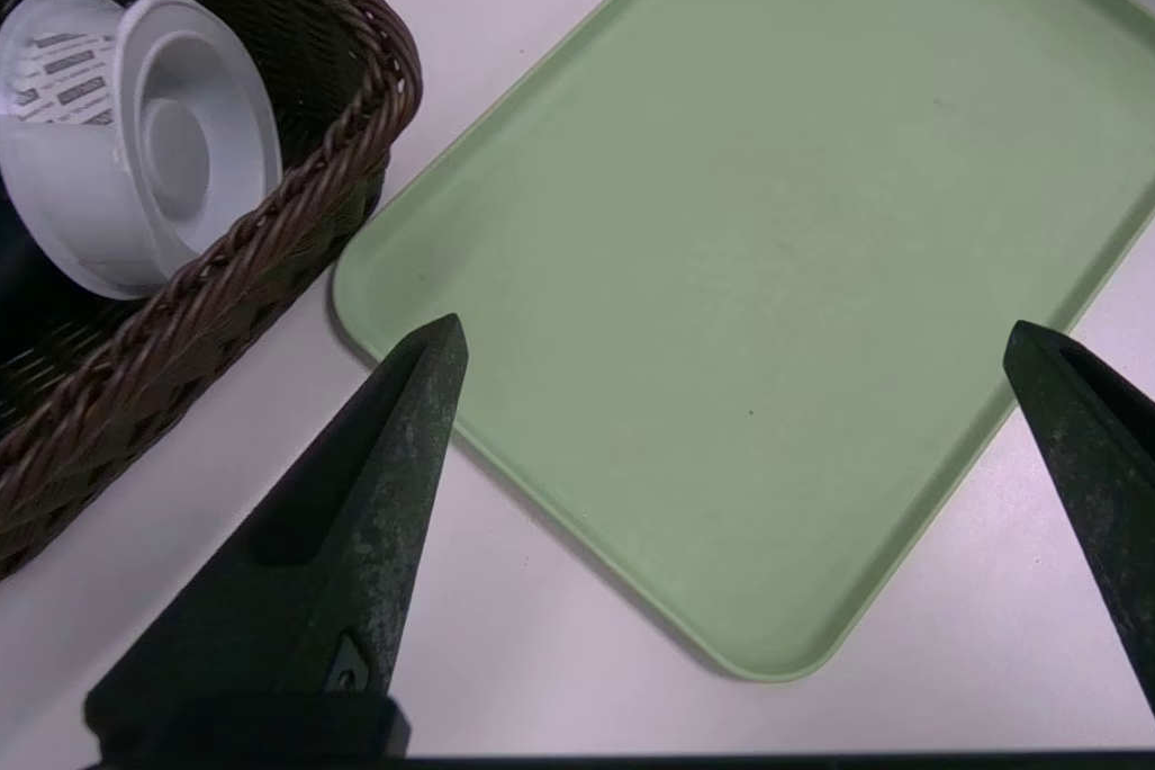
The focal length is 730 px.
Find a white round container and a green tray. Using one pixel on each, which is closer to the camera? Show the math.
White round container: at (131, 152), depth ~ 22.2 cm
Green tray: at (772, 241), depth ~ 34.0 cm
Depths: 22.2 < 34.0
Answer: white round container
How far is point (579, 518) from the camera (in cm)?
30.7
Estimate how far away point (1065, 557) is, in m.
0.314
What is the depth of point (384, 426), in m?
0.095
